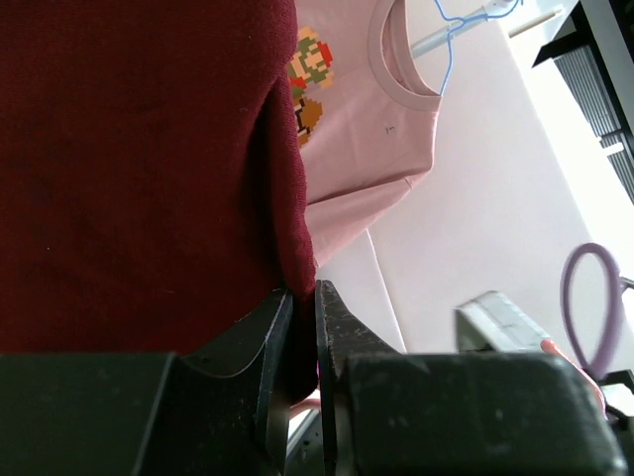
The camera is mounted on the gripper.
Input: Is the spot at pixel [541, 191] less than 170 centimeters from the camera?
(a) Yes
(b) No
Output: a
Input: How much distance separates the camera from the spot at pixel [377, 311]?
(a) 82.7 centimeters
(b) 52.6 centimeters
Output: a
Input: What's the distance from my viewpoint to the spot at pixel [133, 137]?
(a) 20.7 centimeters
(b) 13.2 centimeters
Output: b
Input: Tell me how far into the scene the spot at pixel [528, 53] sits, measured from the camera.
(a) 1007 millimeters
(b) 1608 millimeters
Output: b
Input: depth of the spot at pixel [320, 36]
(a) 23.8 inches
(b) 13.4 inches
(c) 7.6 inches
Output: a
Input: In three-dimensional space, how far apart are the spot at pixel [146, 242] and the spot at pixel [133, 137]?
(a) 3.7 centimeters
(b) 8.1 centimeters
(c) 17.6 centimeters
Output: a
